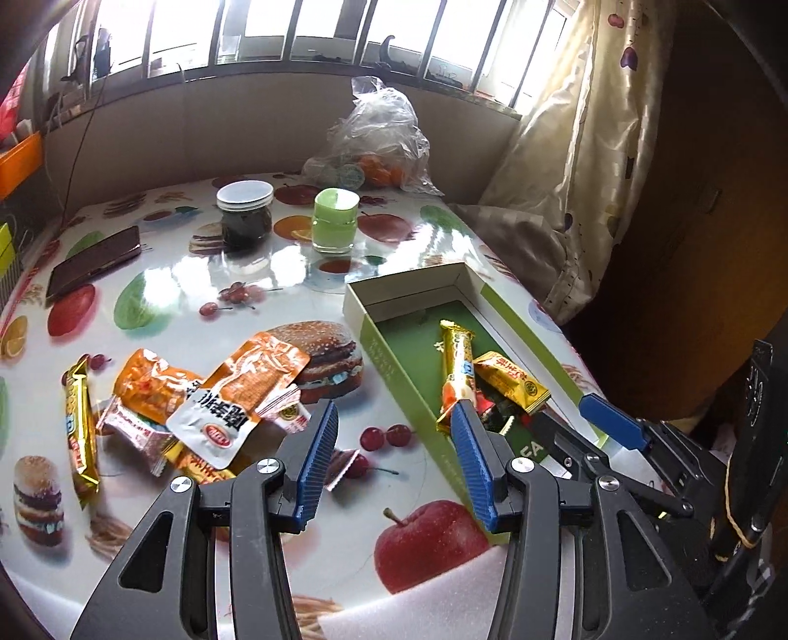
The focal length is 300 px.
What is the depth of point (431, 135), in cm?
57.7
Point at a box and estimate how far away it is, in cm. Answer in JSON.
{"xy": [395, 312], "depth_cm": 30.1}
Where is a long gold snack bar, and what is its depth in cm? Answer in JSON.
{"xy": [496, 369], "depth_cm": 25.2}
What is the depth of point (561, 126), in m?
0.54
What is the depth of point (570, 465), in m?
0.12
